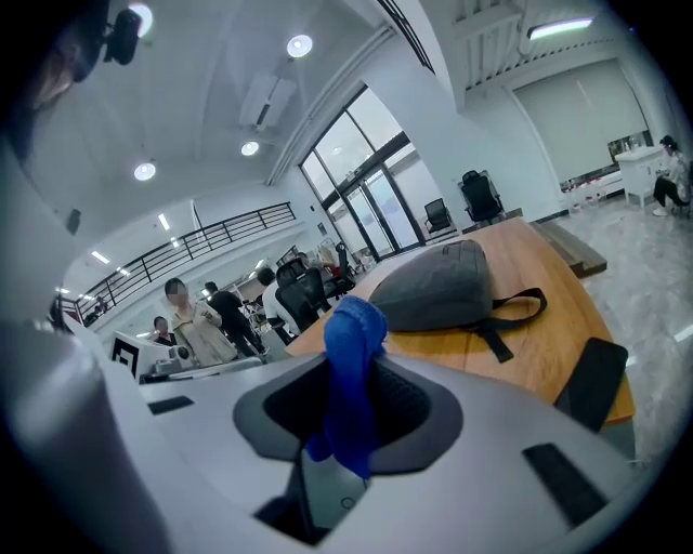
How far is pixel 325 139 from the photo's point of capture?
4357mm

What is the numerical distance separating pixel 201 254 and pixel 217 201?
1995 millimetres

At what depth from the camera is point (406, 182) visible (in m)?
3.68

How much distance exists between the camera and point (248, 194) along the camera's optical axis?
5164 millimetres

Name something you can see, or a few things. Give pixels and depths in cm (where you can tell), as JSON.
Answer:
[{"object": "cloth", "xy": [351, 367]}, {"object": "backpack", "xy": [433, 286], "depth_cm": 32.2}]

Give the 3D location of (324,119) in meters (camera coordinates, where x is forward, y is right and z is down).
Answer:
(3.689, -0.660, -4.395)

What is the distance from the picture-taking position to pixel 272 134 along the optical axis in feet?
13.98

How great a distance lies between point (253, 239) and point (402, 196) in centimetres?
461.2

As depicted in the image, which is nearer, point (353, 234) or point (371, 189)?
point (371, 189)

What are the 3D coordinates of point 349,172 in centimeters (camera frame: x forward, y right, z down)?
(438.0, 5.9, -291.3)

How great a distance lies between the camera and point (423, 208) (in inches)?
146.57

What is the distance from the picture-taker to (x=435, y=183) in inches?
119.79

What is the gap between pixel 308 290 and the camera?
1.49m

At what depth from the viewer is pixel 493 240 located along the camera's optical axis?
0.58 metres

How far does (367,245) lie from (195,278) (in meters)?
5.25

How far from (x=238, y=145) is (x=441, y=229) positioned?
6.42 meters

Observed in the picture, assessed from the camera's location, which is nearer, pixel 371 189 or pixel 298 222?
pixel 371 189

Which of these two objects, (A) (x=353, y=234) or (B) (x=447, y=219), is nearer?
(B) (x=447, y=219)
